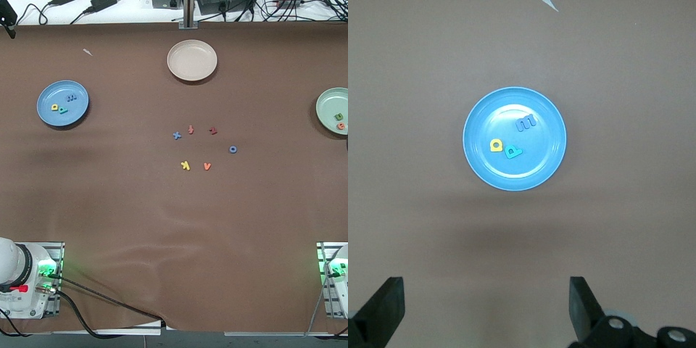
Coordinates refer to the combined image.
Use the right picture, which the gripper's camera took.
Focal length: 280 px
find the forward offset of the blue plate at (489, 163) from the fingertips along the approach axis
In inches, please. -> 15.8
